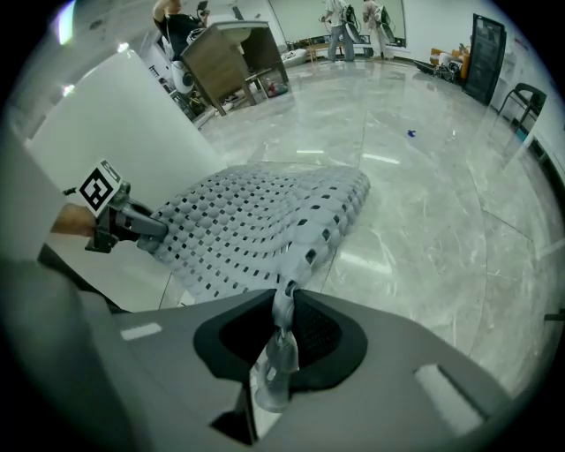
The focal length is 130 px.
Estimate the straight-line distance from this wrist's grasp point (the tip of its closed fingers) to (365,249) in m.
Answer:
0.211

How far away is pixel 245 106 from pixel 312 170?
123.2 centimetres

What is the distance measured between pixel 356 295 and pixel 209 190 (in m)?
0.355

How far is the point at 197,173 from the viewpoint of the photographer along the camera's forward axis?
400 mm

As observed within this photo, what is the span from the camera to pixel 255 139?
0.566 metres

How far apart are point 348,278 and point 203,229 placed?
11.47 inches

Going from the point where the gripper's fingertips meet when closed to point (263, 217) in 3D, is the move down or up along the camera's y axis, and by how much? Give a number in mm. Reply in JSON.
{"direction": "up", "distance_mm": 64}

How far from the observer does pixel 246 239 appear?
0.234 m

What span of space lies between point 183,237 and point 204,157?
0.337m

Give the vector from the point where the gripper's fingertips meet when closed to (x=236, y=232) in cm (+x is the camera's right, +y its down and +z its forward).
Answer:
(-8.8, -3.5, 13.7)

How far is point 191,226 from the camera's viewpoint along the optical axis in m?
0.226

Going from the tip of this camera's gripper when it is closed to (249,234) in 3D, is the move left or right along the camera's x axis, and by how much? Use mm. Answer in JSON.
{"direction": "left", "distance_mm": 60}

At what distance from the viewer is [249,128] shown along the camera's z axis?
65.9 centimetres

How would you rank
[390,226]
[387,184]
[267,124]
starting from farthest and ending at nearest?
[267,124] > [387,184] > [390,226]

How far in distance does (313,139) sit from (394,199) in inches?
13.15

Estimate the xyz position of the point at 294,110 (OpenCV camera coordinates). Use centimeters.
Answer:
(4.7, -61.5, 60.0)

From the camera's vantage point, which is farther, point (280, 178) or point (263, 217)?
point (280, 178)

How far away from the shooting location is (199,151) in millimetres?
385

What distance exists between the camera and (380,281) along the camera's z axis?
0.673 ft

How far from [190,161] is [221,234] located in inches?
12.77

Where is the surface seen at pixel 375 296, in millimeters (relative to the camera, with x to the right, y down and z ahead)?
(163, 133, 197)

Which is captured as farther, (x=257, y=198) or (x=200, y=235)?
(x=257, y=198)

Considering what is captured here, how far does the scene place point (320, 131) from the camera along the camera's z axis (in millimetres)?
442

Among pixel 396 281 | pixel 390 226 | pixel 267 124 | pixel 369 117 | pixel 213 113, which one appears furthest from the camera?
pixel 213 113

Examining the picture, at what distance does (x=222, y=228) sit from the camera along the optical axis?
0.244 metres

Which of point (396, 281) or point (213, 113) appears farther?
point (213, 113)

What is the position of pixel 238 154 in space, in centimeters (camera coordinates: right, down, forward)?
(-21.5, -31.6, 55.0)
